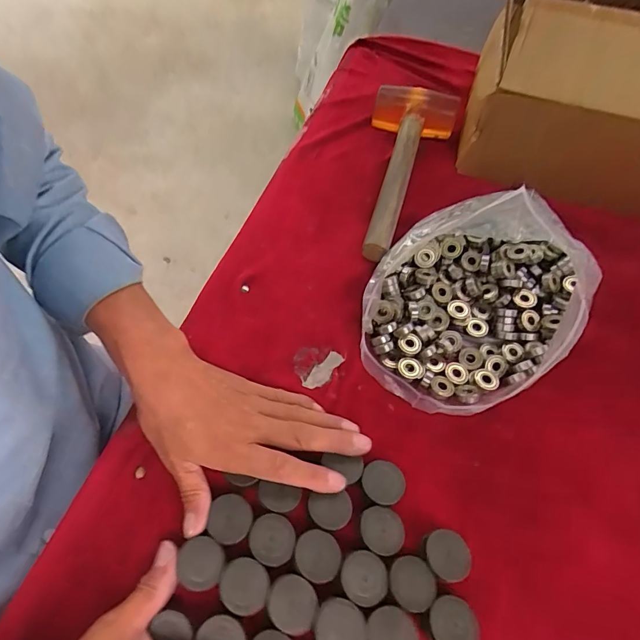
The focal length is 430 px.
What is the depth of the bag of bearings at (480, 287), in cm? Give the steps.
Edges: (383, 387), (563, 224)
Actual size across the view: about 23.4 cm
Size in pixels = sqrt((563 - 383)^2 + (387 - 224)^2) = 243 px
Distance from the camera = focal length * actual size / size in pixels = 430 * 23.4 / 243 = 41.4 cm
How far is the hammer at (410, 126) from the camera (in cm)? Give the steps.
Edges: (421, 87), (375, 263)
Actual size across the view: about 21.9 cm
Size in pixels = sqrt((421 - 375)^2 + (263 - 87)^2) = 182 px
Distance from the camera = focal length * actual size / size in pixels = 430 * 21.9 / 182 = 51.7 cm
